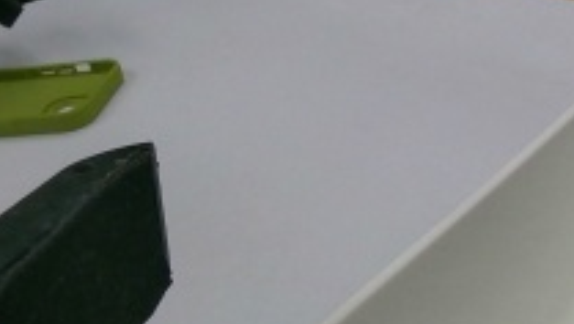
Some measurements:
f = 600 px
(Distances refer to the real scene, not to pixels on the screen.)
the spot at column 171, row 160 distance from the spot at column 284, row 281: 125 mm
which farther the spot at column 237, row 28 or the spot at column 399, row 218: the spot at column 237, row 28
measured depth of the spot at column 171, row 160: 358 mm
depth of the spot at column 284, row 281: 263 mm
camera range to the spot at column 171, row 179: 343 mm
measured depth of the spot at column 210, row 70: 444 mm
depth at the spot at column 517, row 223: 161 mm
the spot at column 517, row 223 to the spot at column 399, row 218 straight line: 118 mm
